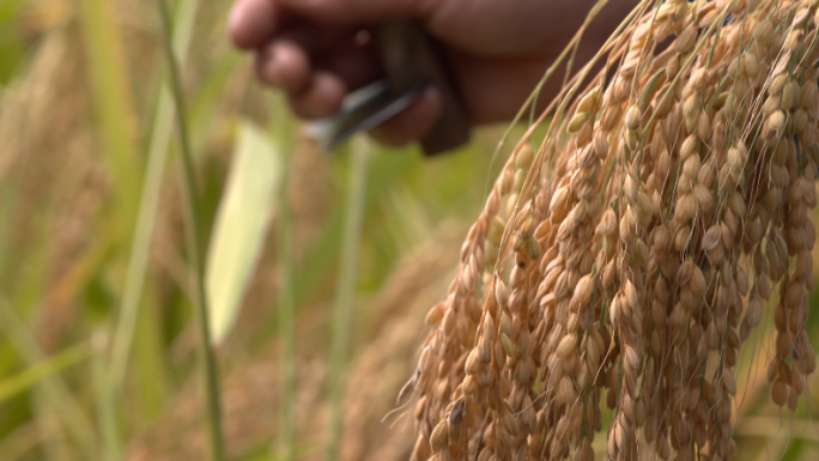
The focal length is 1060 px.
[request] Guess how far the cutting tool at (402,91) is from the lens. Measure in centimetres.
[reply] 59cm
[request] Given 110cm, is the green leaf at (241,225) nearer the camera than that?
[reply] yes
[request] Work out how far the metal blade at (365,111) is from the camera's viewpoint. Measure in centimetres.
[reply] 59cm
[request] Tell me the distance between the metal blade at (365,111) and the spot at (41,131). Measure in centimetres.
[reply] 32cm
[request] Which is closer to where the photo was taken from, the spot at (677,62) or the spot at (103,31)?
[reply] the spot at (677,62)
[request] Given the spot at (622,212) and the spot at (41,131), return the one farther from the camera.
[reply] the spot at (41,131)
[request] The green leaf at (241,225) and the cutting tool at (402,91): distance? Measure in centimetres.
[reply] 12cm
